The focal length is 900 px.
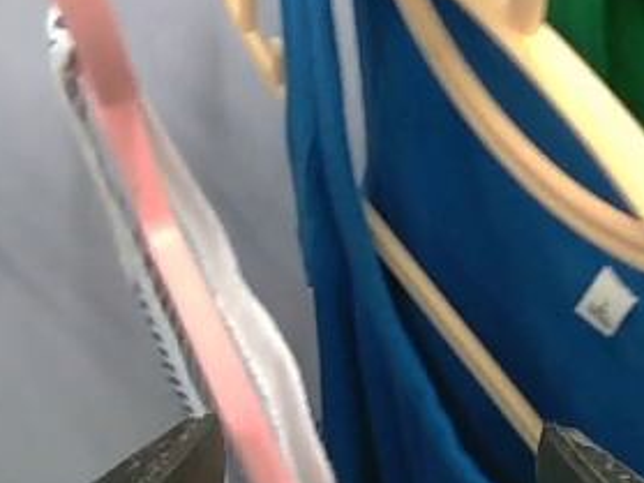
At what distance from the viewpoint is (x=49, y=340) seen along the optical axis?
57.8 centimetres

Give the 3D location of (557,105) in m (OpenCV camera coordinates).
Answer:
(0.049, -0.028, 0.186)

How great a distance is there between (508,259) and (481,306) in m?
0.026

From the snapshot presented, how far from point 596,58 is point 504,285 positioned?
77mm

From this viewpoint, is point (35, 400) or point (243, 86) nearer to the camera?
point (243, 86)

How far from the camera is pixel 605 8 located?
26.8 cm

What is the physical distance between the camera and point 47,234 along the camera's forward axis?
517 mm

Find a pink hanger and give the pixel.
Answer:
[148,206]

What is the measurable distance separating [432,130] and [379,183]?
0.041 metres

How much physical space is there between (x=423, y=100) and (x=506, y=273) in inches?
2.09

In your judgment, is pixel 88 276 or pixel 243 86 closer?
pixel 243 86

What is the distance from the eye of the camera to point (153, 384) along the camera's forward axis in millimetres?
634

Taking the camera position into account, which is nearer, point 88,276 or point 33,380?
point 88,276

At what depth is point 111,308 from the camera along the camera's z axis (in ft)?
1.873

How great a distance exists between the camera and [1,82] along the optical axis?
0.446 meters

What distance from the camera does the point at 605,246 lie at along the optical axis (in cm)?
19.2

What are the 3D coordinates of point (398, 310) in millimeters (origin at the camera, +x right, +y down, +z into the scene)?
(26, 23, 298)

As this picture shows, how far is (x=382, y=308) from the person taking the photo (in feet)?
0.968
